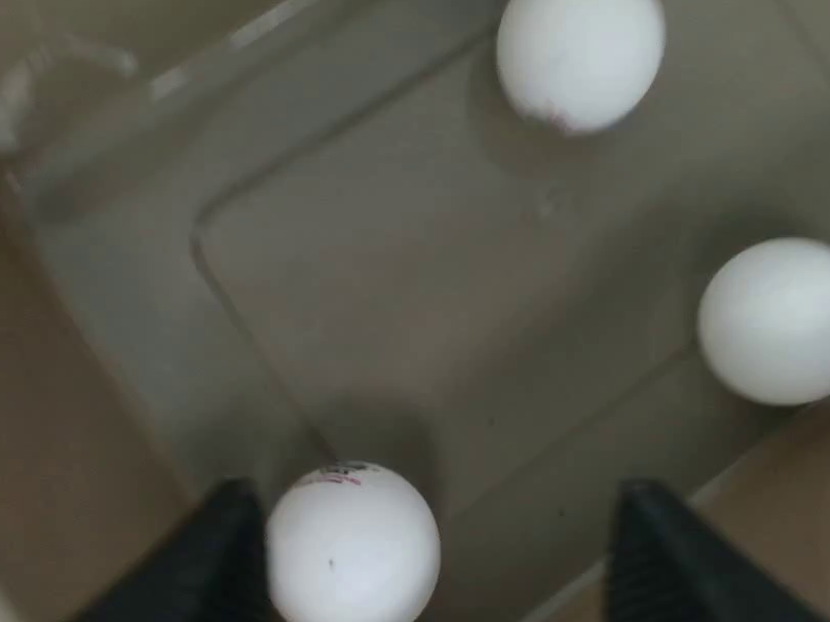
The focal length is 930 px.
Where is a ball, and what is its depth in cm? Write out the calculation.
Location: (790, 304)
Opposite edges: (788, 238), (788, 404)
Span in pixels = 404 - 238 = 166 px
Real span: about 3.9 cm
Distance from the camera = focal length * real span / span in pixels = 930 * 3.9 / 166 = 21.8 cm
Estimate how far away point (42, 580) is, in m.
0.143
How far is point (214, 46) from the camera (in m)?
0.226
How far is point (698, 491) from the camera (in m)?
0.231
